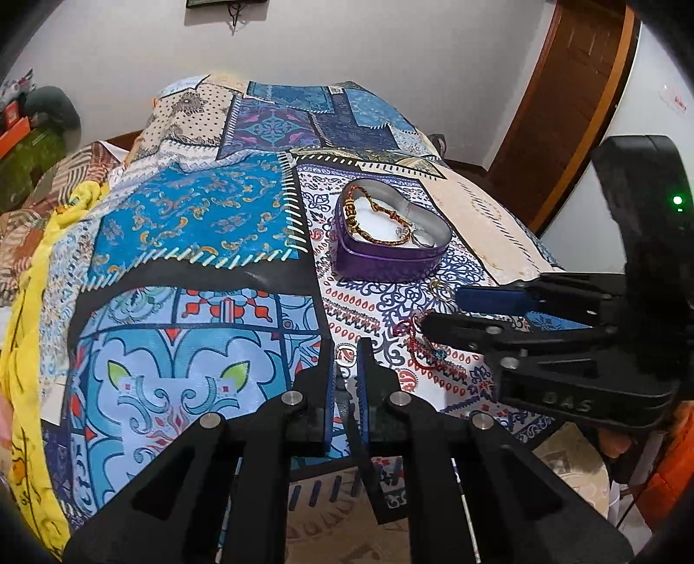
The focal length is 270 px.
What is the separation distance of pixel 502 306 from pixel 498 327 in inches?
1.86

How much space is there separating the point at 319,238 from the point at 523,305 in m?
0.17

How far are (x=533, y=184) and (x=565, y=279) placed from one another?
1.90m

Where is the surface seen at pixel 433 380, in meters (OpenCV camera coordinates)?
(0.052, 0.062, 0.148)

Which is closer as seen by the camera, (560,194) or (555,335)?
(555,335)

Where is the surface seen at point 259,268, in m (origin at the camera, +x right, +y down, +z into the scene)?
(-0.064, -0.008, 0.184)

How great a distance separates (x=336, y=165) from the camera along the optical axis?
0.30 m

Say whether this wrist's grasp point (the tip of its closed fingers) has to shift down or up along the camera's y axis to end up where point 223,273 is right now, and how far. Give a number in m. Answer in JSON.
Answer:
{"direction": "up", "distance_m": 0.039}

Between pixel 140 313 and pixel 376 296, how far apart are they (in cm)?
15.7

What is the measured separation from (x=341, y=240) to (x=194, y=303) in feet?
0.34

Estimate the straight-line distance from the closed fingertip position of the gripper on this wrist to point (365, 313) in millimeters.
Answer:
50

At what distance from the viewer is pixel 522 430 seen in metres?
0.12

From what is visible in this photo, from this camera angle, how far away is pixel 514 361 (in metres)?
0.09

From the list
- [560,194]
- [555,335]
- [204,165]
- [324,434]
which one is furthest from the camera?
[560,194]

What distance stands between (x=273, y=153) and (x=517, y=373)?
367mm

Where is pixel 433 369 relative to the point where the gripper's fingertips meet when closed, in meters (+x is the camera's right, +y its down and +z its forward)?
(0.054, 0.021, 0.023)

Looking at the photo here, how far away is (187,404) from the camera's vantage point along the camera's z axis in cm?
11.0

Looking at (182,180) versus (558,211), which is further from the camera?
(558,211)

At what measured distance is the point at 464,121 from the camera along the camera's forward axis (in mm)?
1585

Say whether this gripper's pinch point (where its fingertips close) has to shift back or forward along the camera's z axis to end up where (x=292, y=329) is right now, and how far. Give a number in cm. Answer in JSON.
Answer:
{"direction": "forward", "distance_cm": 3.2}

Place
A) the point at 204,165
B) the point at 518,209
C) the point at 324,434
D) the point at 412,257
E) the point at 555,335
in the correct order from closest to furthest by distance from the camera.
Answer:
the point at 324,434, the point at 555,335, the point at 412,257, the point at 204,165, the point at 518,209

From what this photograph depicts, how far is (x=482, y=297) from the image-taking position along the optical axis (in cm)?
16.1

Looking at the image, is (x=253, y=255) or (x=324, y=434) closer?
(x=324, y=434)

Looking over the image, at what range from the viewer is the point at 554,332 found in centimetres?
9.1

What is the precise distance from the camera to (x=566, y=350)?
0.267 feet

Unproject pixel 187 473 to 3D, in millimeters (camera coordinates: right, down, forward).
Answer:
(-39, 47, 43)

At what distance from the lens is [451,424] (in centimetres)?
6.8
